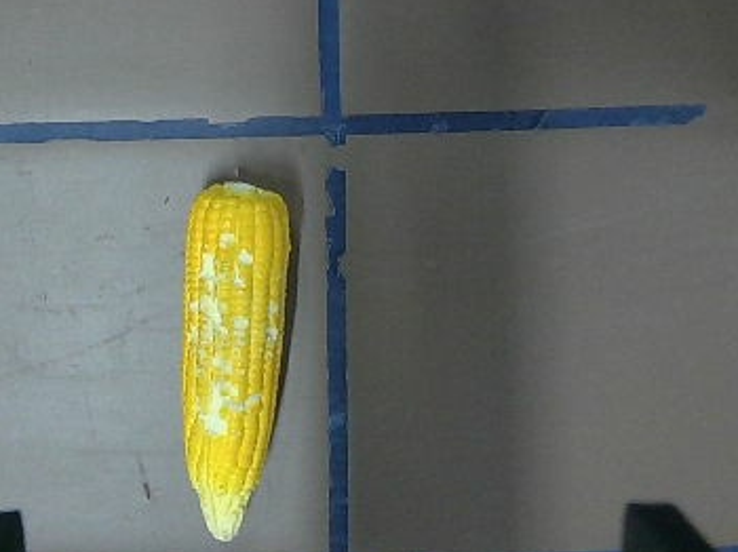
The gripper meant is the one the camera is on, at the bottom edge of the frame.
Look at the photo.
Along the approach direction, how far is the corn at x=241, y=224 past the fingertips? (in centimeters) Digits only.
29.1
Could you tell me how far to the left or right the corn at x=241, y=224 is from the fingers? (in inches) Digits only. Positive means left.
0.5
